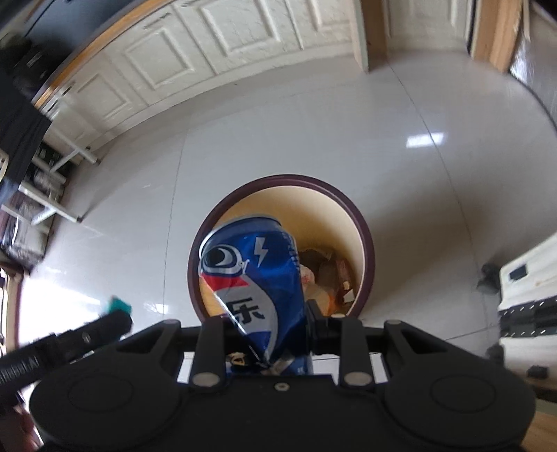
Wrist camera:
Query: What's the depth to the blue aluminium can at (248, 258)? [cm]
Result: 10.2 centimeters.
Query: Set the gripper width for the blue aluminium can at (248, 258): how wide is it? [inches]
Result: 1.3 inches.
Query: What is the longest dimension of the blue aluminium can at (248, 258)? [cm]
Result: 6.0 centimeters.
